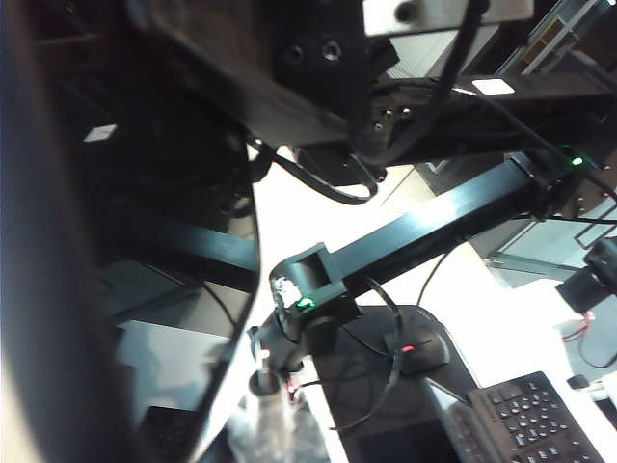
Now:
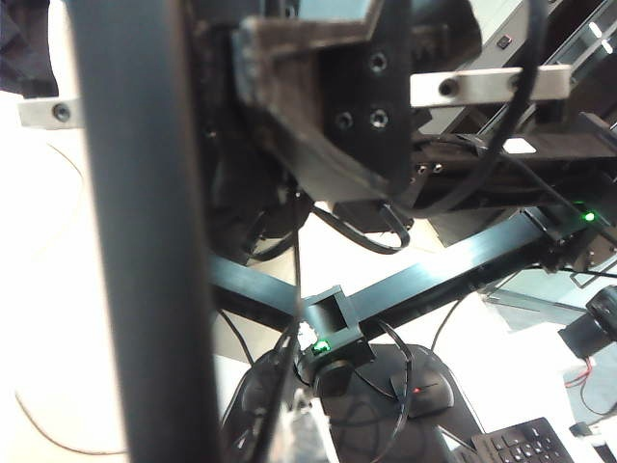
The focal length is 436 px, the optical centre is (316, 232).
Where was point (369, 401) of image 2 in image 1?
[363, 360]
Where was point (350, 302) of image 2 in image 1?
[334, 258]
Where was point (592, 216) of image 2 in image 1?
[580, 160]
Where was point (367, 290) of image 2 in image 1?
[351, 246]
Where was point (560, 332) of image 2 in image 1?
[558, 287]
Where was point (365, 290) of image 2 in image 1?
[349, 246]
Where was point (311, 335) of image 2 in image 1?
[295, 292]
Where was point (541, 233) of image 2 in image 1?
[527, 180]
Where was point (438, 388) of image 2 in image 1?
[432, 345]
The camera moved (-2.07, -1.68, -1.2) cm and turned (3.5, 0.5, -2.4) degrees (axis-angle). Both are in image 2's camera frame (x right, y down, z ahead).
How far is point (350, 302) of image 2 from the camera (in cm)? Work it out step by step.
In image 1: (334, 258)
Lens distortion: small
With the camera's turn undone = (334, 258) rotated by (-3.5, -0.5, 2.4) degrees = (329, 285)
Disparity in x = 329 - 350 = -21 px
Pixels from centre = 329 - 316 = 13 px
Depth = (focal length * move right - pixels from centre * move ahead) / disparity = (436 * (-2.07) - 13 * (-1.2)) / (-21) = (-902.52 - (-15.6)) / (-21) = -886.92 / (-21) = 42.2 cm
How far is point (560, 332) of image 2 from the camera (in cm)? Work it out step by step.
In image 1: (558, 287)
Lens distortion: small
With the camera's turn undone = (558, 287) rotated by (-3.5, -0.5, 2.4) degrees = (552, 324)
Disparity in x = 552 - 560 = -8 px, too small to triangulate
Estimated depth ~ 78.1 cm
